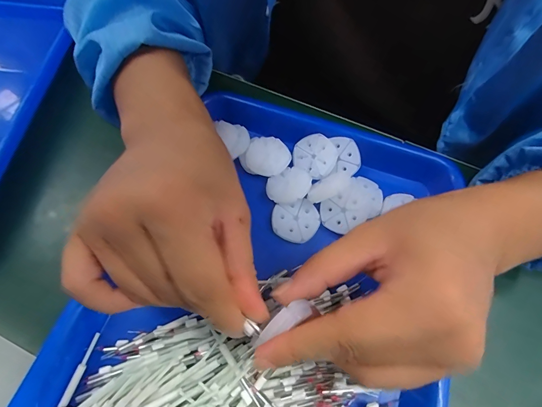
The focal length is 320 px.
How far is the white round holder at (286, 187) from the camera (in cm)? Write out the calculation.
Edges: (266, 185), (311, 185)
Real size ≈ 3.8 cm
Size in the image = 311 − 266 = 45 px
Distance from the camera = focal length × real size / size in the image = 320 × 3.8 / 45 = 27.0 cm
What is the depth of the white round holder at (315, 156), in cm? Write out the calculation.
Edges: (296, 143), (333, 167)
Real size ≈ 3.9 cm
Size in the image = √((333 − 296)² + (167 − 143)²) = 44 px
Distance from the camera = focal length × real size / size in the image = 320 × 3.9 / 44 = 28.4 cm
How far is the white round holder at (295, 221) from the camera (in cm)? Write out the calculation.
Edges: (271, 220), (320, 221)
Real size ≈ 4.0 cm
Size in the image = √((320 − 271)² + (221 − 220)²) = 49 px
Distance from the camera = focal length × real size / size in the image = 320 × 4.0 / 49 = 26.1 cm
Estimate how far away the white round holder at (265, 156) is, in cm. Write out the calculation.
Edges: (244, 156), (291, 156)
Real size ≈ 4.2 cm
Size in the image = 291 − 244 = 47 px
Distance from the camera = focal length × real size / size in the image = 320 × 4.2 / 47 = 28.6 cm
